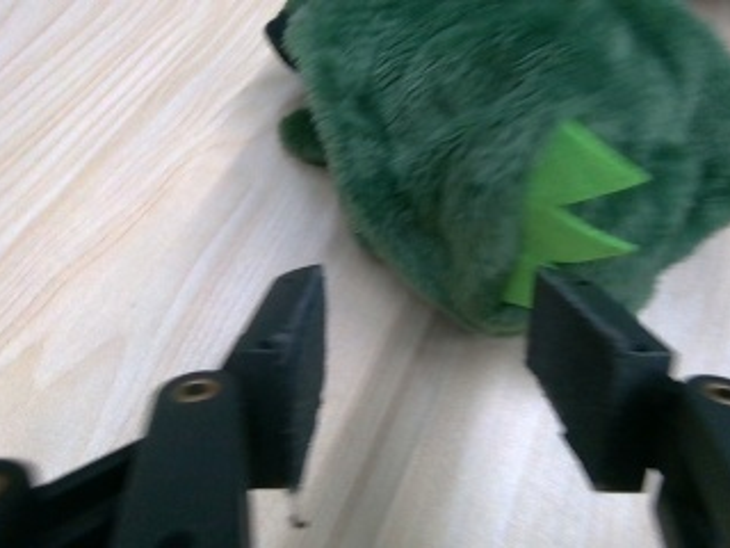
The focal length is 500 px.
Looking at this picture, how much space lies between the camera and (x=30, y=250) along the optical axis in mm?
174

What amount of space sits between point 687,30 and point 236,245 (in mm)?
153

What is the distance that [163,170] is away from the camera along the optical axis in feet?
0.63

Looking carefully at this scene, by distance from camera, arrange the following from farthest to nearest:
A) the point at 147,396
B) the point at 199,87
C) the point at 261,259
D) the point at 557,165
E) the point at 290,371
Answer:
1. the point at 199,87
2. the point at 261,259
3. the point at 147,396
4. the point at 557,165
5. the point at 290,371

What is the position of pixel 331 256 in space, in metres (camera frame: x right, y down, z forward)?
(-0.011, -0.006, 0.176)

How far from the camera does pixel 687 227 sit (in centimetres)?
13.6

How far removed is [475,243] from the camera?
13.0 cm

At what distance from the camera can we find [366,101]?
0.468ft

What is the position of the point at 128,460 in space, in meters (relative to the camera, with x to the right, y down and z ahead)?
(-0.031, 0.025, 0.066)

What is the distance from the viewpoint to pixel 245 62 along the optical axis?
21.8 cm

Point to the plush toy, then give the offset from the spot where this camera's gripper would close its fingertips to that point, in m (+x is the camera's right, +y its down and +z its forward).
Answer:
(493, 147), offset (0.018, -0.039, 0.010)

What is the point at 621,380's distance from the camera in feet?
0.23

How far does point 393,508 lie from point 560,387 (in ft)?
0.24

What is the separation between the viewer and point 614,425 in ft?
0.24

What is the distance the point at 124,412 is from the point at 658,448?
0.14 meters

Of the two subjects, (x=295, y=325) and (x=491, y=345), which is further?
(x=491, y=345)

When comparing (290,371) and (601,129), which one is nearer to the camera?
(290,371)

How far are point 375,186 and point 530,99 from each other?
0.158 ft
